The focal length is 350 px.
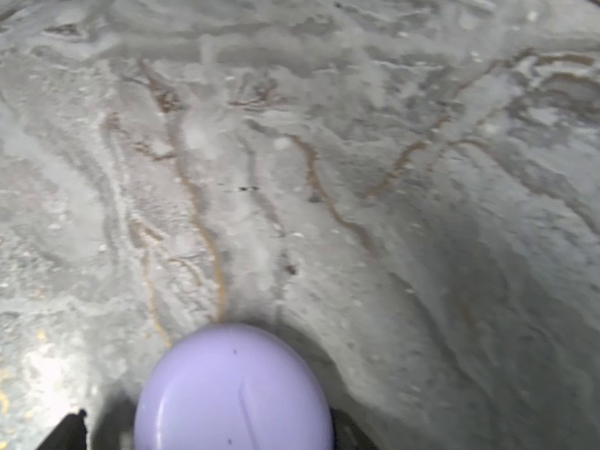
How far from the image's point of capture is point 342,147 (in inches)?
5.04

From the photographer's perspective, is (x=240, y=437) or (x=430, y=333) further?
(x=430, y=333)

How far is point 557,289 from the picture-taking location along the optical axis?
12.7 centimetres

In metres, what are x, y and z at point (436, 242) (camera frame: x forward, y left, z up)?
(0.124, -0.040, -0.005)

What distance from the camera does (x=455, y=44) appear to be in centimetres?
14.6

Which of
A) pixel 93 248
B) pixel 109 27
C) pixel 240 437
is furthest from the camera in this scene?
pixel 109 27

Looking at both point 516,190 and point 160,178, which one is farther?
point 516,190

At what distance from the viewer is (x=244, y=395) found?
82 millimetres

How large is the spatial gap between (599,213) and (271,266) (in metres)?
0.100

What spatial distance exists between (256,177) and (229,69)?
0.042 meters

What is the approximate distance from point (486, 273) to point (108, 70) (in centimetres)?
14.3

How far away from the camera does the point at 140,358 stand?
0.097 metres

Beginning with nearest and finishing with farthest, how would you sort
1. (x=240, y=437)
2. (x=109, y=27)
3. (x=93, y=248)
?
(x=240, y=437)
(x=93, y=248)
(x=109, y=27)

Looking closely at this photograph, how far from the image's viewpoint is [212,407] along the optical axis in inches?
3.16

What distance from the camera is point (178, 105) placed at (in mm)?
122

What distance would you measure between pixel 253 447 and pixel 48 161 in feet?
0.355

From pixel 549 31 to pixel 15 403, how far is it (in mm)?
213

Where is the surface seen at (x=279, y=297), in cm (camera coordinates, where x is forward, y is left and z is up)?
(11.0, 0.7, -2.1)

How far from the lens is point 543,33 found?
0.152 metres

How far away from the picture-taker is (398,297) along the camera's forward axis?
0.117 m

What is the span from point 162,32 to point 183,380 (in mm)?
119

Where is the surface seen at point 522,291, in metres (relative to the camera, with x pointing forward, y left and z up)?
(0.125, -0.062, -0.019)
